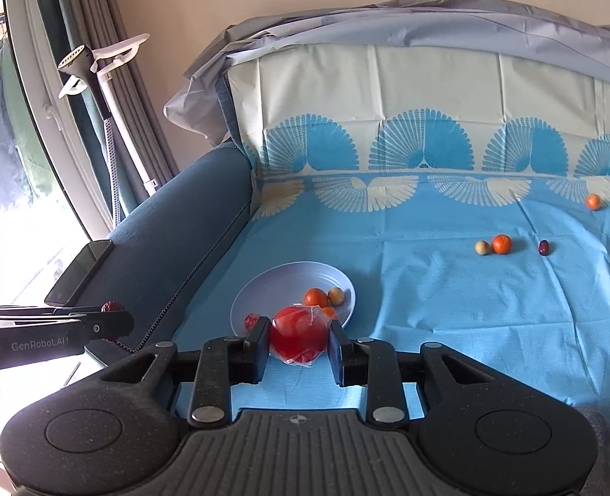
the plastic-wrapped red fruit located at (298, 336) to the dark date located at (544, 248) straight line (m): 0.52
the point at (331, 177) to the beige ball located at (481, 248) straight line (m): 0.43
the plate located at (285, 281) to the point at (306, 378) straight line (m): 0.19
